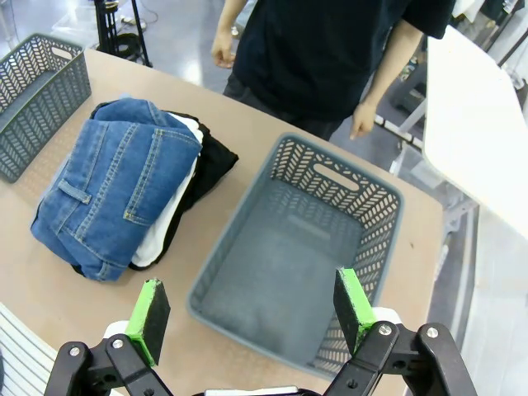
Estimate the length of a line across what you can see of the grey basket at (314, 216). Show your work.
Physical span ~ 32.2 cm
Edge pixels: (257, 349), (353, 164)
Span in pixels = sqrt((353 - 257)**2 + (349 - 164)**2) = 208 px
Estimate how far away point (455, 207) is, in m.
0.89
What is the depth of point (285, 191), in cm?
54.7
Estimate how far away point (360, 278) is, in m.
0.45
